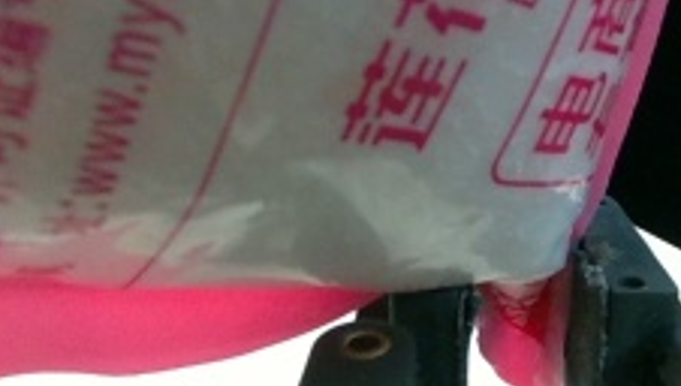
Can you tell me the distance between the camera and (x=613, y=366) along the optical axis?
73 millimetres

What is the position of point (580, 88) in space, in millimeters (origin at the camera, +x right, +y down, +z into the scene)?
(24, -11, 64)

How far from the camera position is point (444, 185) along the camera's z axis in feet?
0.21

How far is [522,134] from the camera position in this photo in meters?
0.06

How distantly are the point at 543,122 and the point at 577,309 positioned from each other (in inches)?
1.09

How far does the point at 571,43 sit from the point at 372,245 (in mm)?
28

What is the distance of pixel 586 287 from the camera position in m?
0.07

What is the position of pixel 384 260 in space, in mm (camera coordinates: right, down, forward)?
(5, 7, 70)

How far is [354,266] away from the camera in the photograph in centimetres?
6.9

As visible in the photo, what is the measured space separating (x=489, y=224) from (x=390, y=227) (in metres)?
0.01

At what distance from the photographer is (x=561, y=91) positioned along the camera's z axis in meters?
0.06

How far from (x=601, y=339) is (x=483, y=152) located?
2.8cm

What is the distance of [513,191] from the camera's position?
68 mm

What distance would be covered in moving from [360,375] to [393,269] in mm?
12

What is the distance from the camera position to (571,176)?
7.0cm

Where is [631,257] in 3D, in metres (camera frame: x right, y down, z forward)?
(0.037, 0.008, 0.078)

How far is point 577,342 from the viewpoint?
0.08 metres
